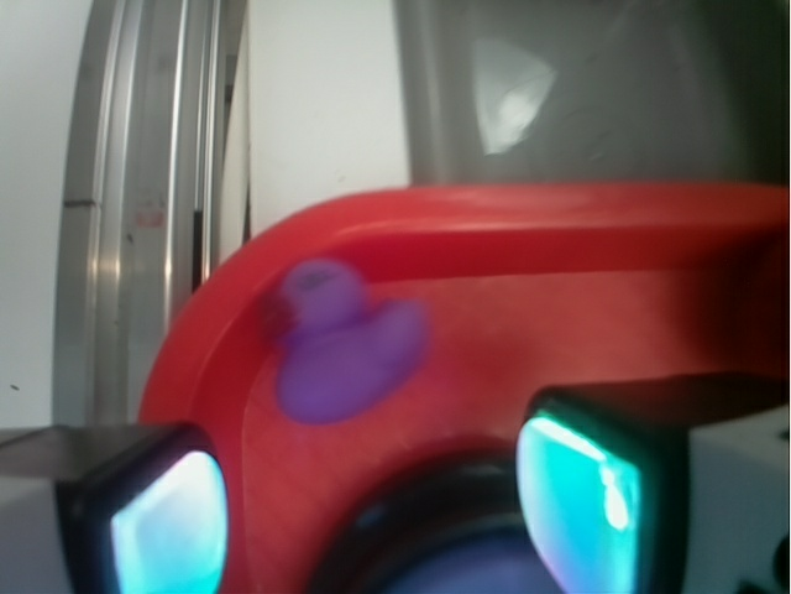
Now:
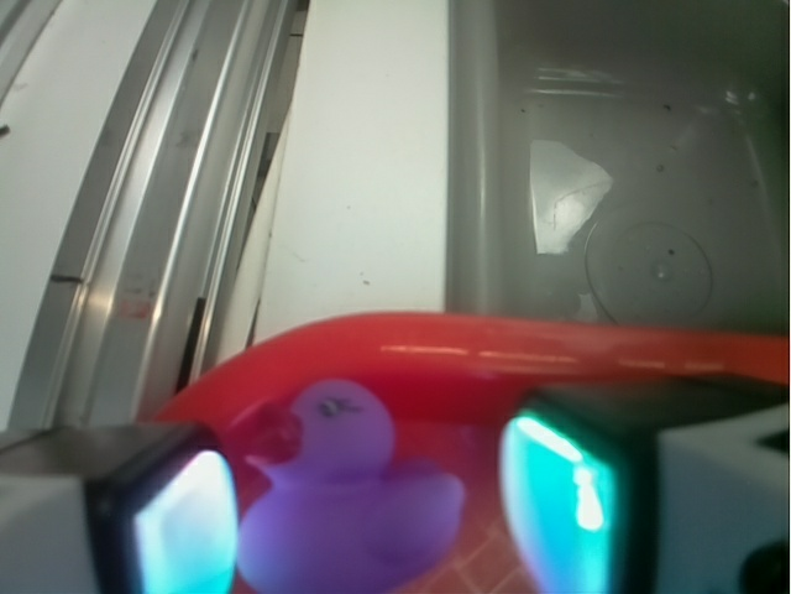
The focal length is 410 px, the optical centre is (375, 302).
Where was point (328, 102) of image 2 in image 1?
[282, 19]
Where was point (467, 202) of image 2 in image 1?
[420, 97]
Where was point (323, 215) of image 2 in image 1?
[293, 124]
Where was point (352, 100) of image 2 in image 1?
[305, 15]
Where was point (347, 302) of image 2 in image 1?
[327, 197]
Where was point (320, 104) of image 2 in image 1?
[275, 22]
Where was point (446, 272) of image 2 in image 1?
[409, 161]
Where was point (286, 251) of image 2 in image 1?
[265, 160]
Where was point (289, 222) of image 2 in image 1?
[264, 133]
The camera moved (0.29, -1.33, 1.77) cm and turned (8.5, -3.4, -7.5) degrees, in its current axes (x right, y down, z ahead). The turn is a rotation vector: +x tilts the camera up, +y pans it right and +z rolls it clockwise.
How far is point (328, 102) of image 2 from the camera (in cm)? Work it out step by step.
In image 1: (282, 19)
Lens distortion: too large to triangulate
Estimated depth ~ 11.6 cm
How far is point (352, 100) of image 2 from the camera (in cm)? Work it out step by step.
In image 1: (305, 15)
Lens distortion: too large to triangulate
Estimated depth ~ 11.6 cm
